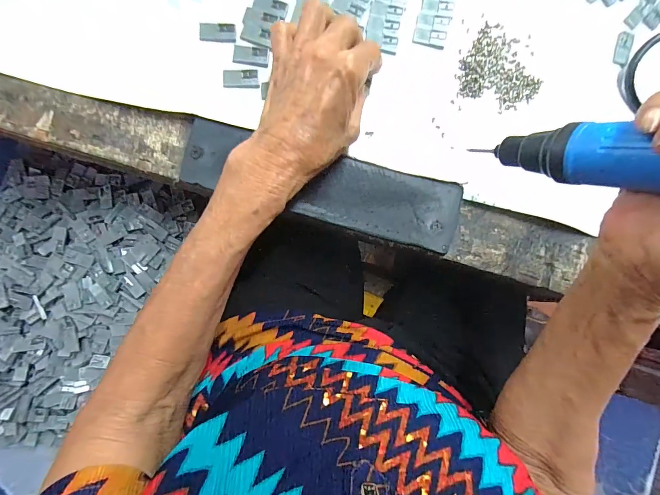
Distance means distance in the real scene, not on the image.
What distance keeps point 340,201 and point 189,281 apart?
12.2 cm

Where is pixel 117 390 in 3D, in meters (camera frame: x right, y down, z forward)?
(-0.129, 0.087, 0.209)

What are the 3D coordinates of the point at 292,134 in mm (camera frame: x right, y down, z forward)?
(-22, -68, 205)

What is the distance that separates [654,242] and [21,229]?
547mm

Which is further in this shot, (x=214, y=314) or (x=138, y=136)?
(x=138, y=136)

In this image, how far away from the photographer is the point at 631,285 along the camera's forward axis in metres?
0.170

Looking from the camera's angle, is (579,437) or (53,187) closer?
(579,437)

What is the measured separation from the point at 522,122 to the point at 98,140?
1.112 ft

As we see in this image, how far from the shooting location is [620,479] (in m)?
0.861

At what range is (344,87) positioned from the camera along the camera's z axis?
0.203 m

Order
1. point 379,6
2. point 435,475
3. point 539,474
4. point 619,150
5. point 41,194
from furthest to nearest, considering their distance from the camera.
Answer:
point 41,194 → point 379,6 → point 539,474 → point 435,475 → point 619,150

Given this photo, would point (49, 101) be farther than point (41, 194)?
No

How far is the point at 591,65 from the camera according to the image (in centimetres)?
30.4

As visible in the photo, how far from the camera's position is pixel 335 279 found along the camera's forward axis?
1.322 feet

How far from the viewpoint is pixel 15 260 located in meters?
0.377

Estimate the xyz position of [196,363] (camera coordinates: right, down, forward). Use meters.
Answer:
(-0.094, 0.082, 0.240)

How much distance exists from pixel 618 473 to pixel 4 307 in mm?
1292

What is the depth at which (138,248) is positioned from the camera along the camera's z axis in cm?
38.4

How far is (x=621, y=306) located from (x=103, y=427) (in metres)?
0.296

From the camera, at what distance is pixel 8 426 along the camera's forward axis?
0.387m

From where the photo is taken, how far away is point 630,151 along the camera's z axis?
0.159 meters

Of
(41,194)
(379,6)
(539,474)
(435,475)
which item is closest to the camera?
(435,475)

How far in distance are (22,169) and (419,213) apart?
447 millimetres
